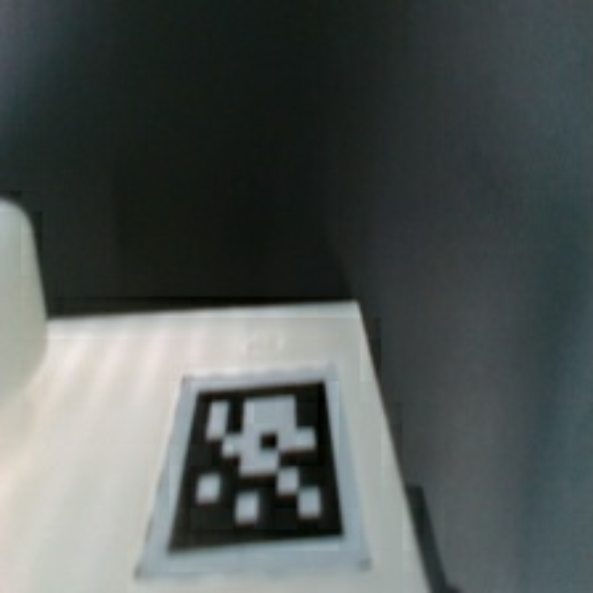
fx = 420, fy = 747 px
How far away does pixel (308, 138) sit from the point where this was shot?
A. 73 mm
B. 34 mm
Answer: A
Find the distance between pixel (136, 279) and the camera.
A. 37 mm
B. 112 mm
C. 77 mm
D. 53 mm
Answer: C
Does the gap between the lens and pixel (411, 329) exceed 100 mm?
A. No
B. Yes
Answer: A
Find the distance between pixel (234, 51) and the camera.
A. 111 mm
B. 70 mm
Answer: B
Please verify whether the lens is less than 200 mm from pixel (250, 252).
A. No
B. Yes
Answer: B
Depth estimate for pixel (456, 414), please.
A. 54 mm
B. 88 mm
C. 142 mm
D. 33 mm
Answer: B
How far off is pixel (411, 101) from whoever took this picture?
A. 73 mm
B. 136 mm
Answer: A
